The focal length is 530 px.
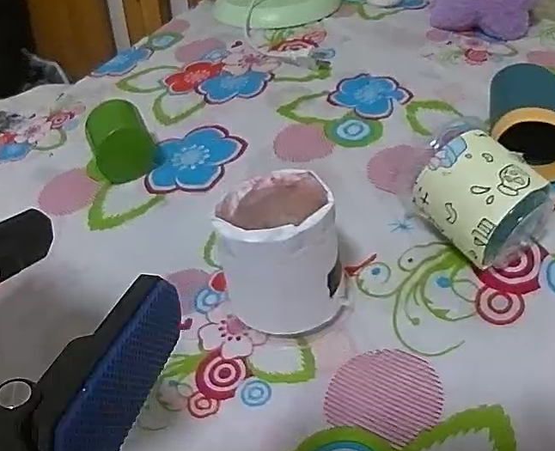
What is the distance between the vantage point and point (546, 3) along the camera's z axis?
58.8 centimetres

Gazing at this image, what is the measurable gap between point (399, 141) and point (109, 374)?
0.368m

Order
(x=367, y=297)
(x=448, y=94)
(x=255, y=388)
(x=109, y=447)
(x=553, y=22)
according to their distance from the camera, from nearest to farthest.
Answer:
(x=109, y=447), (x=255, y=388), (x=367, y=297), (x=448, y=94), (x=553, y=22)

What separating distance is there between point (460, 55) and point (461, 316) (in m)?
0.352

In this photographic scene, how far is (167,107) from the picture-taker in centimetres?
49.7

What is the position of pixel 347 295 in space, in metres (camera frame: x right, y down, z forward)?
(0.040, 0.042, 0.310)

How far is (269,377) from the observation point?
27.5 cm

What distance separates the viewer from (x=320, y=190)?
0.267 meters

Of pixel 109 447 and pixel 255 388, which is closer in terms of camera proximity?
pixel 109 447

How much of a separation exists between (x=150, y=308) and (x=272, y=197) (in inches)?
7.17

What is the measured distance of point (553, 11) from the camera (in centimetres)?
59.0

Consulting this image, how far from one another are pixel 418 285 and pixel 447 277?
1.8 cm

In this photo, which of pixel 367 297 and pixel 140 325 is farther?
pixel 367 297

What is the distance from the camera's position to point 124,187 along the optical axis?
16.19 inches

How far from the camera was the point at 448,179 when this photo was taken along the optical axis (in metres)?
0.292

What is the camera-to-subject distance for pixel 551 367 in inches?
9.85

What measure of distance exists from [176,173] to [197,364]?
7.13 inches

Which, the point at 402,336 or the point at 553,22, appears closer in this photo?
the point at 402,336

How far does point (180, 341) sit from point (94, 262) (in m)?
0.097

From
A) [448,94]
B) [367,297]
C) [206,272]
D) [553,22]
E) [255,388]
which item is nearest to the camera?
[255,388]

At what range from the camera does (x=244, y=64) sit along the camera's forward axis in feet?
1.815

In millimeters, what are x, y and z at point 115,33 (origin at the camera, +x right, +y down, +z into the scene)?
(-338, -365, 979)

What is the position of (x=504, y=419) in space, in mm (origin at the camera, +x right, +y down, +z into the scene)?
(106, 101, 235)
